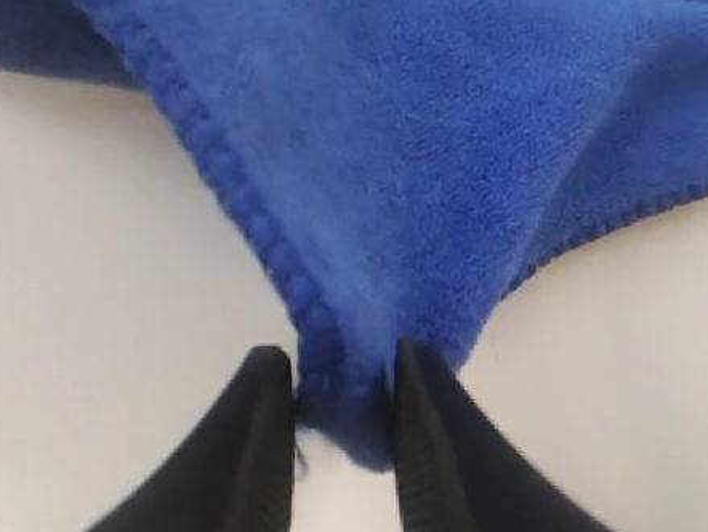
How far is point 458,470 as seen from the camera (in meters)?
0.089

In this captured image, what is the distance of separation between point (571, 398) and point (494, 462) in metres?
0.112

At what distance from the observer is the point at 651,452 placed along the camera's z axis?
204 millimetres

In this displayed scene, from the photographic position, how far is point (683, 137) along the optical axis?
196 mm

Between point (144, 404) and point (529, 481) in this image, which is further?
point (144, 404)

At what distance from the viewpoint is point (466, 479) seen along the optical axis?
3.46 inches

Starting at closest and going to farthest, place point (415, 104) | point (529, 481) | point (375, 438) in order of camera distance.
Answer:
point (529, 481)
point (375, 438)
point (415, 104)

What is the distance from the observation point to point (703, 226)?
0.684 feet

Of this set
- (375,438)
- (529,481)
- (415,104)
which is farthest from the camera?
(415,104)

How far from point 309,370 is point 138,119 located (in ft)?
0.222

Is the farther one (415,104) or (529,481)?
(415,104)

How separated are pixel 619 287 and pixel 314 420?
0.108m

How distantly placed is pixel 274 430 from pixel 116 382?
5.8 cm

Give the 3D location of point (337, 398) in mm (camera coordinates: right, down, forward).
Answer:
(-3, 19, 118)

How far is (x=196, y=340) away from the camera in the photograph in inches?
6.26

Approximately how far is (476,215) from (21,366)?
9.1 centimetres

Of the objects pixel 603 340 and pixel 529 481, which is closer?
pixel 529 481

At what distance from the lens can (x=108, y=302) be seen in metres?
0.150

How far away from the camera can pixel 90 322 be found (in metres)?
0.149

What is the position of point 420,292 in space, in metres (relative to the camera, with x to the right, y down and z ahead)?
(0.012, 0.005, 0.150)

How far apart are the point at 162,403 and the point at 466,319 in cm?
6.2

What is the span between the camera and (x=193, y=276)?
15.8 centimetres

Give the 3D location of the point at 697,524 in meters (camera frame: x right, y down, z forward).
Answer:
(0.086, 0.064, 0.210)
